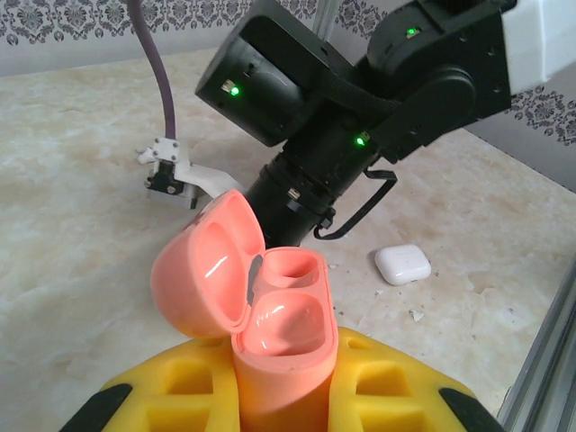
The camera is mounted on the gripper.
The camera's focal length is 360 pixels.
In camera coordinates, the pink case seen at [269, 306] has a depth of 81 millimeters.
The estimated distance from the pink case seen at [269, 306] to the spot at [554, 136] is 785 millimeters.
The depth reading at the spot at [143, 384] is 62 millimeters.
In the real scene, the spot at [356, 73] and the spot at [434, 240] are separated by 282 millimeters, point to point.
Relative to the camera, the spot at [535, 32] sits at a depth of 173 millimeters.
